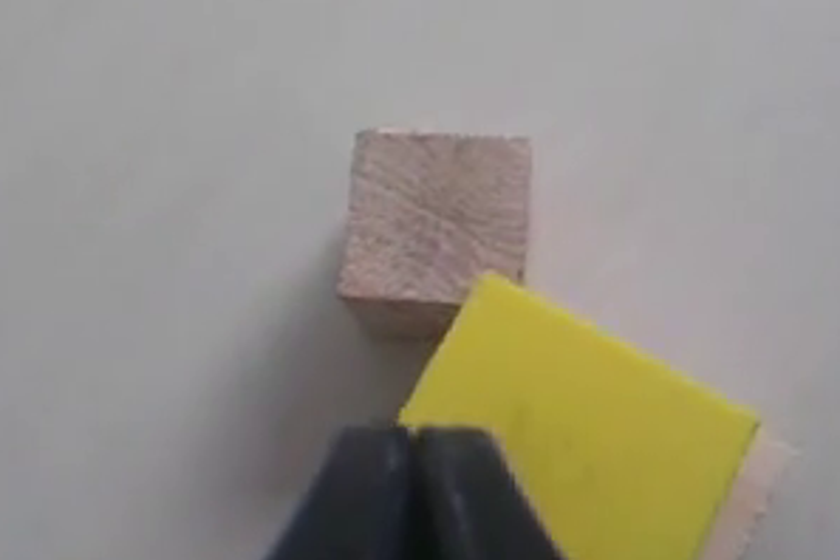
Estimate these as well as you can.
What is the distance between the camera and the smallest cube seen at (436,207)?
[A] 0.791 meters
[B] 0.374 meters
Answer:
B
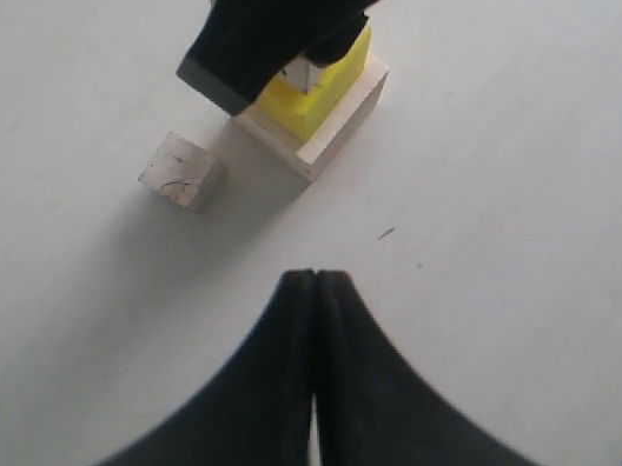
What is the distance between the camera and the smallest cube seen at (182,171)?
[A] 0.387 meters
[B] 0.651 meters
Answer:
A
